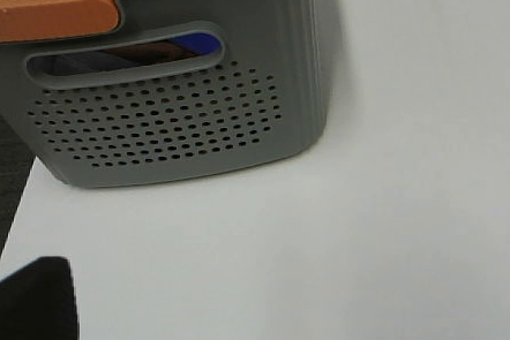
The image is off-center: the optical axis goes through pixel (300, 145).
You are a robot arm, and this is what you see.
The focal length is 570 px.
1. What are the components, in m, of the vector that starts at the fingertips and ends at the orange handle? Use camera axes x right, y down, z forward.
-0.148, -0.101, 0.189
